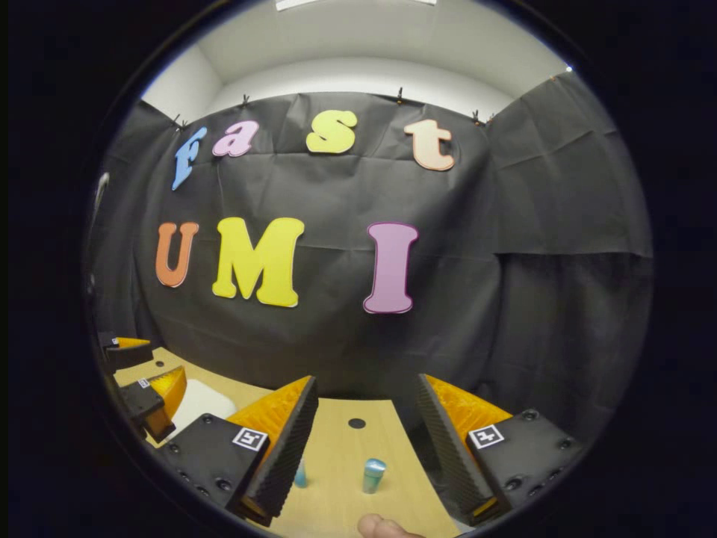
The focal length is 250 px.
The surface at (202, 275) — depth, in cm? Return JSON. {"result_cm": 78.0}
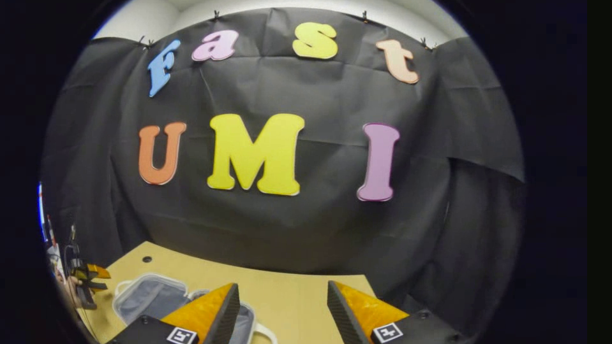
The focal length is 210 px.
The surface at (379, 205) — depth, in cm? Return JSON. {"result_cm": 77.7}
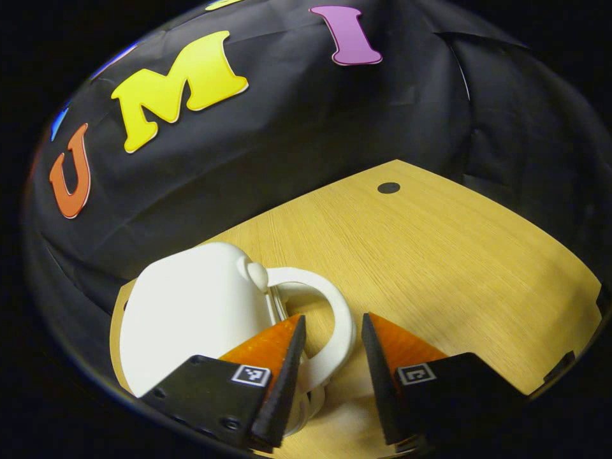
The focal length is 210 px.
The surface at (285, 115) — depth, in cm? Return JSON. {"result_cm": 37.0}
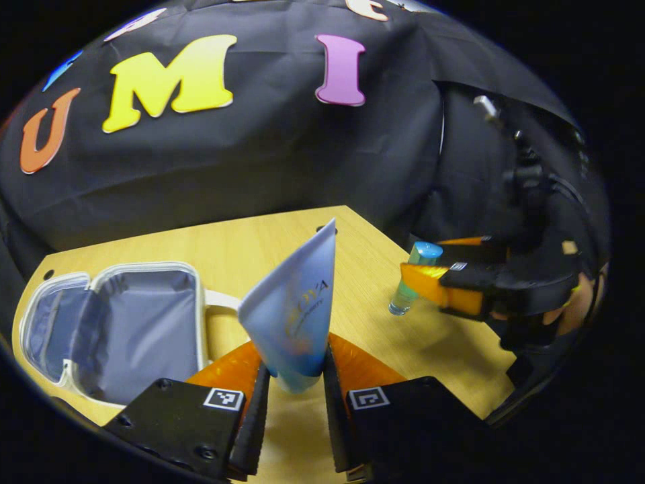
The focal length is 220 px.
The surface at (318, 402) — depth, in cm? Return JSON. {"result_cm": 18.6}
